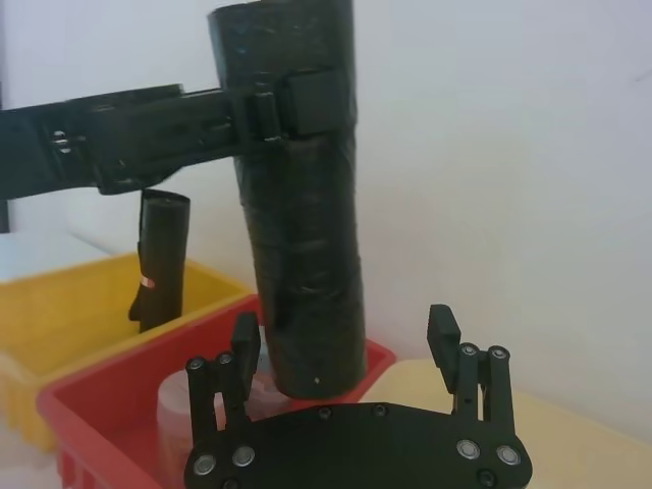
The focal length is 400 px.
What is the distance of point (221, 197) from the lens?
1.719 feet

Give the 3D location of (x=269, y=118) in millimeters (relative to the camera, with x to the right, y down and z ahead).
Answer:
(-17, -37, 118)

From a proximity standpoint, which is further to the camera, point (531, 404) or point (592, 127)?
point (531, 404)

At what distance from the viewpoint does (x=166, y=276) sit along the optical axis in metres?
0.427

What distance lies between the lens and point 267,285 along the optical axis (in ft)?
0.544

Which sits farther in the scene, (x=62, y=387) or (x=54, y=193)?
(x=54, y=193)

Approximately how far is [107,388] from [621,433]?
431 mm

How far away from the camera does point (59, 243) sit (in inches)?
25.34

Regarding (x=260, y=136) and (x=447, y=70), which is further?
(x=447, y=70)

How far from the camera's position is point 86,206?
66.9 cm

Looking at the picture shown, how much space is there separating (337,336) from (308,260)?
0.039m

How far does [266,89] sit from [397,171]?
29.4 centimetres

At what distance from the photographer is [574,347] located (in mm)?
350

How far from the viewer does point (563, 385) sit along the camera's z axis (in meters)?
0.362

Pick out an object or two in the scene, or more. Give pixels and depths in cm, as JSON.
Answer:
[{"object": "garbage bag", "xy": [305, 234], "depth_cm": 15.0}]

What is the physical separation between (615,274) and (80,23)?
743 mm

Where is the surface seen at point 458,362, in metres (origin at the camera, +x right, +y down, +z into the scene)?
(0.048, 0.043, 0.146)

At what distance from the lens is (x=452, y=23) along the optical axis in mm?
337
